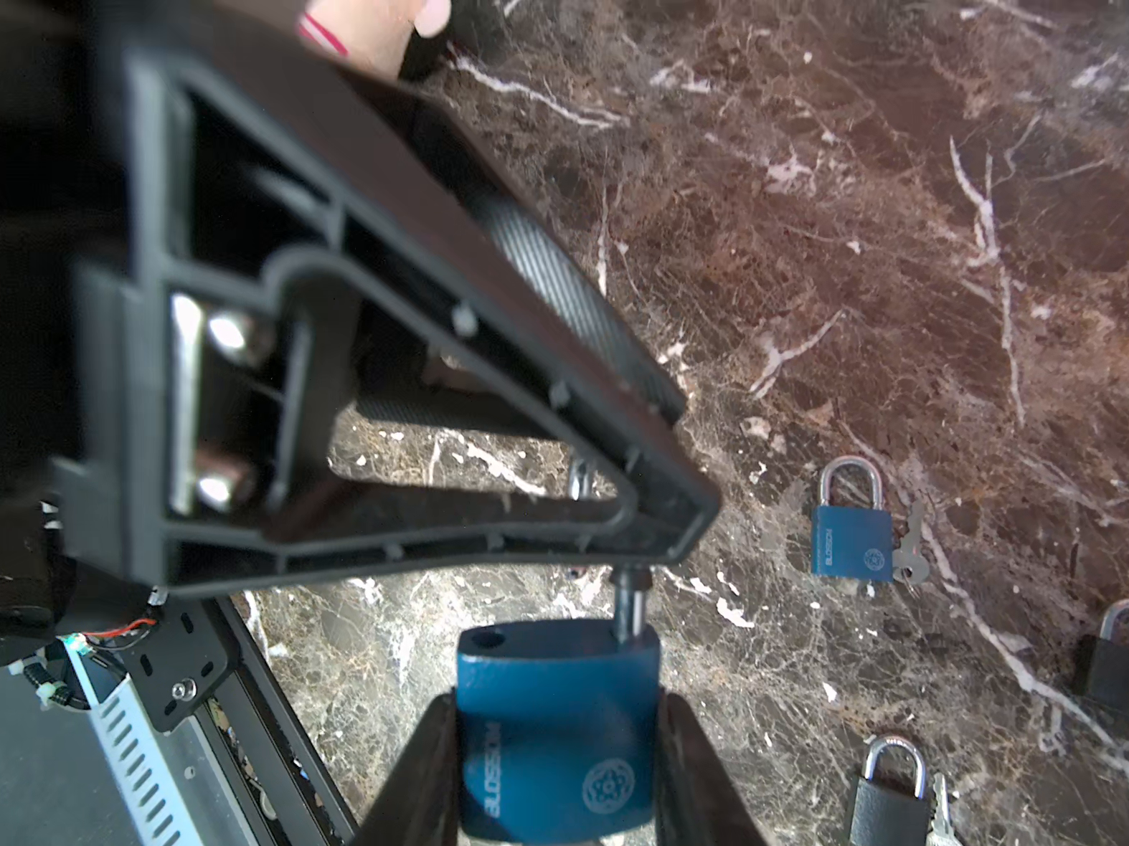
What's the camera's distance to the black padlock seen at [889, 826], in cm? 22.8 cm
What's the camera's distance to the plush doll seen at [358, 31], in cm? 34.0 cm
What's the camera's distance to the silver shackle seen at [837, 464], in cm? 26.6 cm
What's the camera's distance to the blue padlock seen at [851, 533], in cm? 25.4 cm
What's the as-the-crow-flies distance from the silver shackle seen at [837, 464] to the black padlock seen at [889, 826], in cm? 16.4 cm
